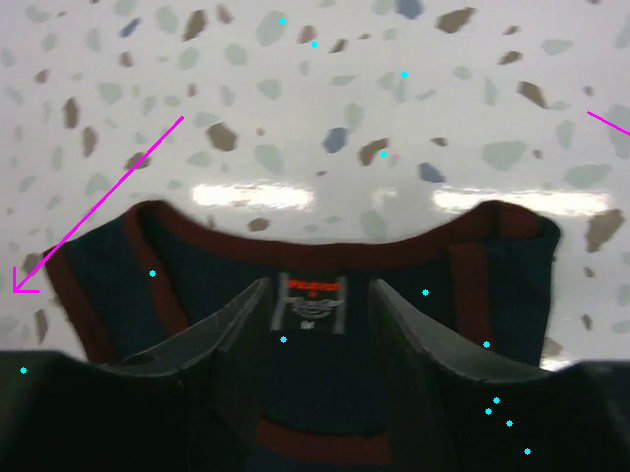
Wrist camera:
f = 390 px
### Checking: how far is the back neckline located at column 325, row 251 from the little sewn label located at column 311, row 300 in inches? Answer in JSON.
{"result_in": 1.2}

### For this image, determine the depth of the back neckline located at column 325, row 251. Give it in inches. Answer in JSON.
{"result_in": 8.9}

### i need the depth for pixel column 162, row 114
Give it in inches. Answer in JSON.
{"result_in": 9.6}

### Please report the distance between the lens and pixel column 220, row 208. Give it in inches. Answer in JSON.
{"result_in": 9.5}

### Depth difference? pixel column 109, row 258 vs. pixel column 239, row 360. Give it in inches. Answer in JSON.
{"result_in": 6.6}

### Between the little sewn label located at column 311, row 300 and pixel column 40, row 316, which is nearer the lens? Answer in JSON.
{"result": "little sewn label located at column 311, row 300"}

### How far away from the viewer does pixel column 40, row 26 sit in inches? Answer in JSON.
{"result_in": 10.2}

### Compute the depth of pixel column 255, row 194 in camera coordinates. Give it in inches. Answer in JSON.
{"result_in": 9.3}

